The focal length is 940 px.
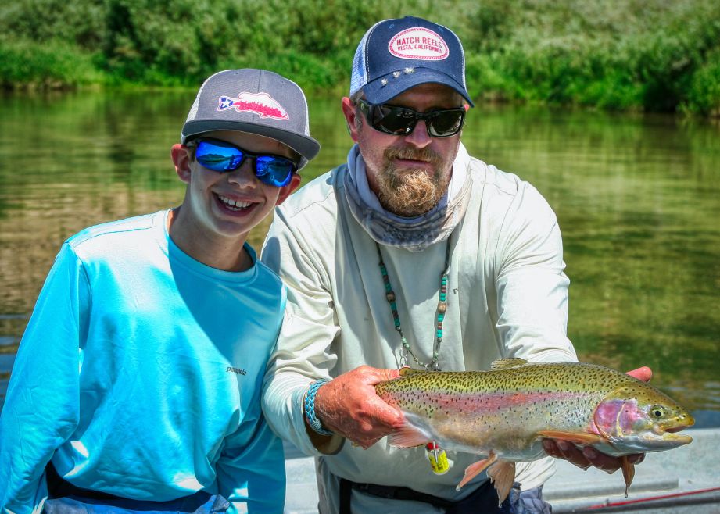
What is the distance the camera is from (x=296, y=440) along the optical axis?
292cm

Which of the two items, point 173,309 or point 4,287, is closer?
point 173,309

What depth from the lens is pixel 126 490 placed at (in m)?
2.80

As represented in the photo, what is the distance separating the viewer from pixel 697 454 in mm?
4453

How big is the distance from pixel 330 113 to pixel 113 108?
798cm

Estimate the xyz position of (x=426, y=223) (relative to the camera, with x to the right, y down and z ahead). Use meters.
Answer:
(0.23, -0.12, 3.20)

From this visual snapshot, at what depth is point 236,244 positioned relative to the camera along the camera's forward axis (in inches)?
115

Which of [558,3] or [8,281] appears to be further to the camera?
[558,3]

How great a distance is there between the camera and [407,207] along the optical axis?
3.19 metres

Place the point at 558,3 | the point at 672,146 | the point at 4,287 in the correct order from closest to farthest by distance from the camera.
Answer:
the point at 4,287 < the point at 672,146 < the point at 558,3

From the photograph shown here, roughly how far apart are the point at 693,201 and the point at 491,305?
14258 mm

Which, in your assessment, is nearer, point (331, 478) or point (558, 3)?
point (331, 478)

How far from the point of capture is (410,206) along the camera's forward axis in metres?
3.19

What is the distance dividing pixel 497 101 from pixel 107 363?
39966 mm

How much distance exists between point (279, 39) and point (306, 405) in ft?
145

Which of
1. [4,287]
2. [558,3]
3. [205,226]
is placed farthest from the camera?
[558,3]

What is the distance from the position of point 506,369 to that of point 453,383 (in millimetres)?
157

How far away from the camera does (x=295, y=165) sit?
3.02 m

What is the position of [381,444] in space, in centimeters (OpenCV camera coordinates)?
(7, 64, 320)

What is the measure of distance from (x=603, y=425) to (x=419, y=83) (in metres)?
1.30

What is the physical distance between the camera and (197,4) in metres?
47.7

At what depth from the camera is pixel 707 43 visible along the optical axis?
3388 cm

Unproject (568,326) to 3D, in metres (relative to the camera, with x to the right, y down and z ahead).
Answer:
(1.94, 0.65, 8.74)
